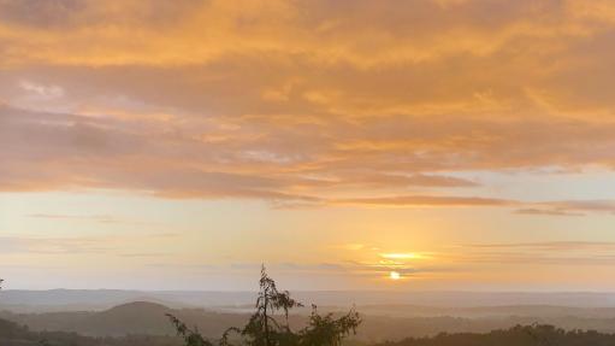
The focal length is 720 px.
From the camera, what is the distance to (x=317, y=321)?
1574 cm

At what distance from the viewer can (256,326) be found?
15131 mm

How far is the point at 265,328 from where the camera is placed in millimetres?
15225

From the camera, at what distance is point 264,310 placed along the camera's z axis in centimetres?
1492

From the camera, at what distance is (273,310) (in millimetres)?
15009

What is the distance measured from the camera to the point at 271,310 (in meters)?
15.0

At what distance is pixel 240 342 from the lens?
1715cm

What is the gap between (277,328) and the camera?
51.4 ft
